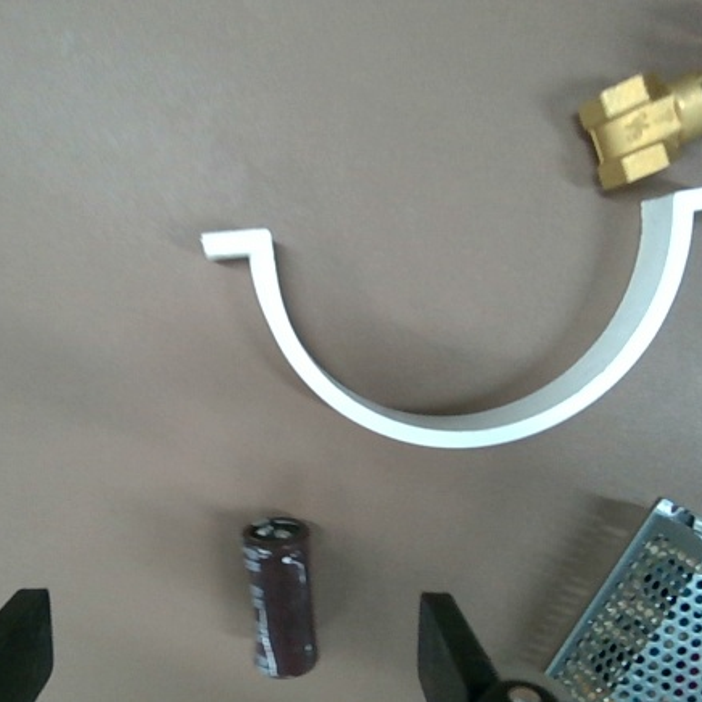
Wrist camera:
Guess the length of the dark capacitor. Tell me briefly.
Roughly 67 millimeters at its longest.

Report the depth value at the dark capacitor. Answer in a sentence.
It's about 258 millimeters away.

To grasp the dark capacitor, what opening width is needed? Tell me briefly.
Something like 26 millimeters.

